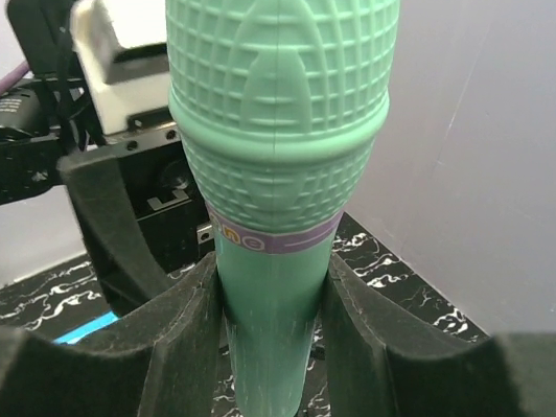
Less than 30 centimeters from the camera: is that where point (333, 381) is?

Yes

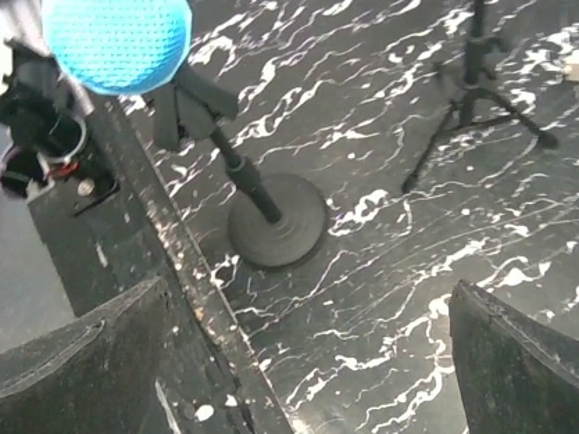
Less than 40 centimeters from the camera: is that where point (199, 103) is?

Yes

